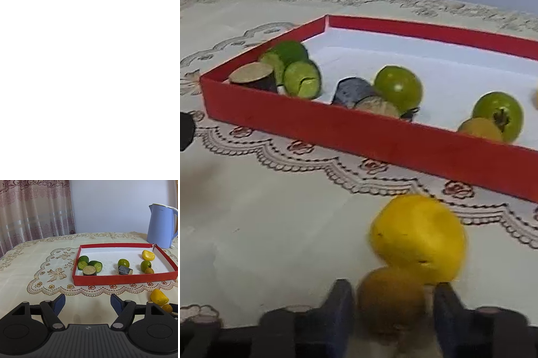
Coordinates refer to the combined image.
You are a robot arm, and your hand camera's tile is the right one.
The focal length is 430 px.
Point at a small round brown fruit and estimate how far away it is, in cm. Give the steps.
Pixel: (393, 302)
Edge pixels: (361, 315), (419, 281)
Apparent size = sqrt((419 - 361)^2 + (315 - 281)^2) = 67 px
Physical size: about 2.3 cm
Depth = focal length * physical size / apparent size = 430 * 2.3 / 67 = 14.8 cm
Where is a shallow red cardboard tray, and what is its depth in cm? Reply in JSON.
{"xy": [434, 153], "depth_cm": 23.3}
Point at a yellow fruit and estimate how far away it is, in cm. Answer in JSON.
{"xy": [417, 239], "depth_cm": 17.5}
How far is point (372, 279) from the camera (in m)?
0.14
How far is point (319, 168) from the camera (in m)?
0.25
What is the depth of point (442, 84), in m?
0.34
